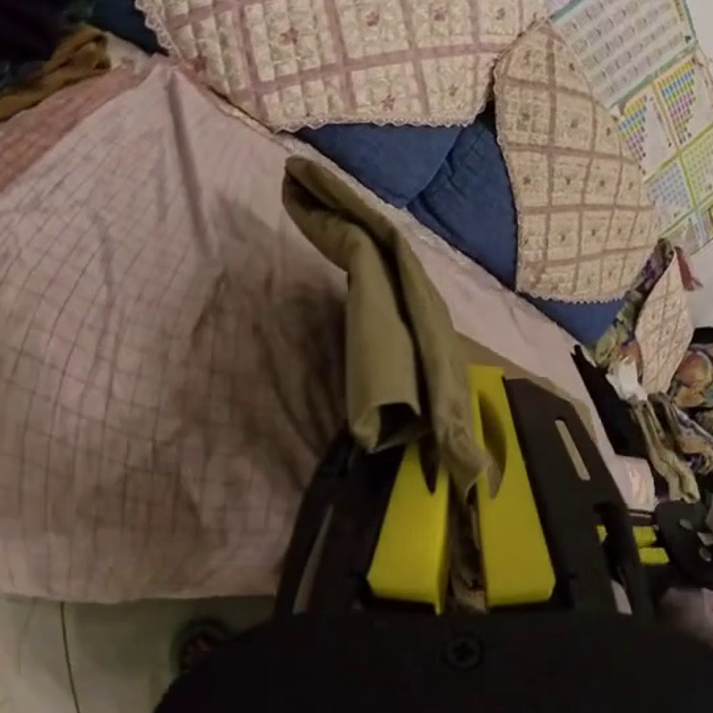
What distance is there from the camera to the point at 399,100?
1.350m

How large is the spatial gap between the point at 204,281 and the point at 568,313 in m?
2.457

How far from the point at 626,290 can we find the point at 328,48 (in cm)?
276.3

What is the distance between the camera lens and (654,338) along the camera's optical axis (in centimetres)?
297.4

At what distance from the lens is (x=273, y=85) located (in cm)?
119.6

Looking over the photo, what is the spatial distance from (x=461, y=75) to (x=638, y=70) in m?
2.064

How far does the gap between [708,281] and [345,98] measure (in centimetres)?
572.9

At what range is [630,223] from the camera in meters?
2.118

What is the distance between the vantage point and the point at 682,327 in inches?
125.21

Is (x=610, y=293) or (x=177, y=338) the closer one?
(x=177, y=338)

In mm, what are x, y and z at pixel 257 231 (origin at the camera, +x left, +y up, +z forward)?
(249, 296, 878)

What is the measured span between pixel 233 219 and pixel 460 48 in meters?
1.344

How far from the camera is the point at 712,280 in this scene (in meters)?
3.713

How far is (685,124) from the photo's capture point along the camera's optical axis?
6.971ft

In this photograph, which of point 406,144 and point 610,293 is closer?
point 406,144

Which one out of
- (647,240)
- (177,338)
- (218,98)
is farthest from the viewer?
(647,240)

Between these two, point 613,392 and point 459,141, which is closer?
point 459,141

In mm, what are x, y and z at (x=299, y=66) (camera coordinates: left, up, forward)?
(288, 1067, 1172)

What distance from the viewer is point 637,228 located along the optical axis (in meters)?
2.170

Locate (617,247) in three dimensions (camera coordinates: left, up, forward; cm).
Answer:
(-186.3, 84.6, 218.5)

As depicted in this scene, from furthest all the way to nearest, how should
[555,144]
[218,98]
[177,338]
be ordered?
[555,144], [218,98], [177,338]

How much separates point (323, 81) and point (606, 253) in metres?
2.176

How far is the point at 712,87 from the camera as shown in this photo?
5.797 feet
